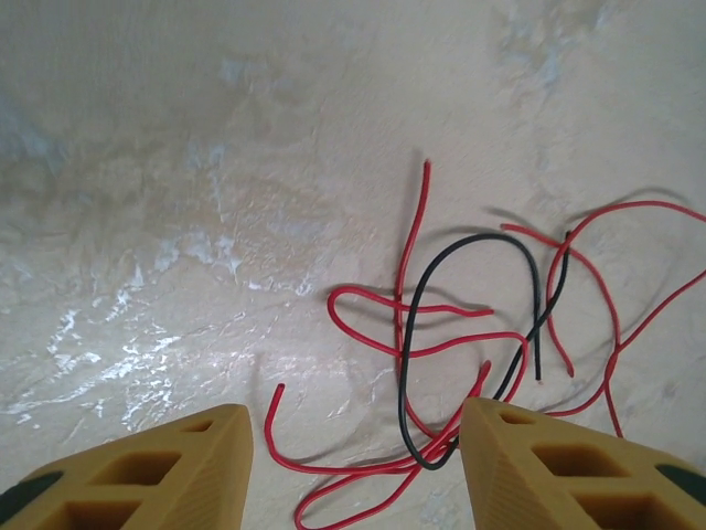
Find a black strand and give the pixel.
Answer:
[406, 353]

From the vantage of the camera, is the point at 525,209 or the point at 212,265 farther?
the point at 525,209

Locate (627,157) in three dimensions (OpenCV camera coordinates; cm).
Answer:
(17.0, -6.4, 26.0)

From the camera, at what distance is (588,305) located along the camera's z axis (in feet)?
0.91

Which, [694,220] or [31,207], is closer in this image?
[31,207]

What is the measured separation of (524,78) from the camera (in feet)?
0.68

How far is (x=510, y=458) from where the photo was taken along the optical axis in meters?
0.07

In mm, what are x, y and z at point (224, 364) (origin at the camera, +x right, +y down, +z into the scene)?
(-50, 41, 171)

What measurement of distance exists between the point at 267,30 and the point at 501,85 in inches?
4.48

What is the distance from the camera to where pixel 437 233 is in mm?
205

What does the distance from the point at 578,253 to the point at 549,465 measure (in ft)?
0.71

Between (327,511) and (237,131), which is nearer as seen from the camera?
(237,131)

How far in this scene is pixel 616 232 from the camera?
27.3 cm

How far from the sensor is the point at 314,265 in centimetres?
18.0

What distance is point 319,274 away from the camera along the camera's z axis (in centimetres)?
18.2

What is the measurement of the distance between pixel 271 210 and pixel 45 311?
82 mm

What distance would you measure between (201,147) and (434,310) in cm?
12.3

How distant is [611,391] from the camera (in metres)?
0.32
